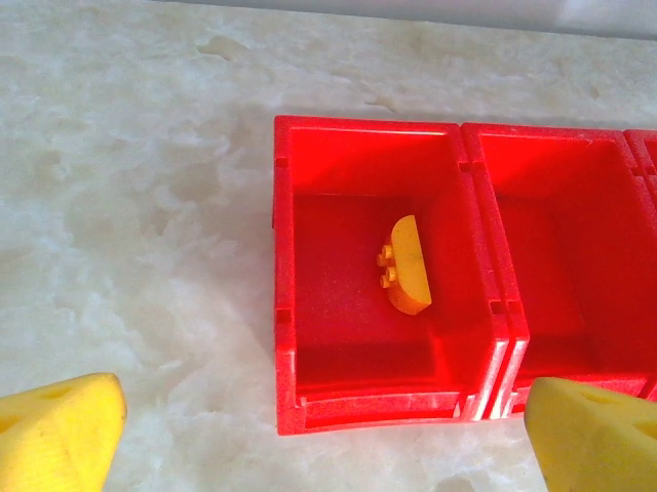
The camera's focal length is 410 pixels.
Along the camera's viewing axis, the yellow-orange curved lego near (408,264) is 267 mm out.
Along the camera's viewing axis, the surface at (110,332) is 259 mm out.
Along the camera's viewing axis, the surface at (223,145) is 325 mm out.
Along the camera's viewing axis, the surface at (164,370) is 254 mm out.
Along the camera's viewing axis, the surface at (303,216) is 306 mm out.
Along the camera's viewing axis, the surface at (638,64) is 428 mm out.
The real-world distance between the surface at (303,216) and the yellow-orange curved lego near (408,264) is approximately 88 mm.
From the camera's viewpoint, the closer of the surface at (619,454) and the surface at (131,113) is the surface at (619,454).
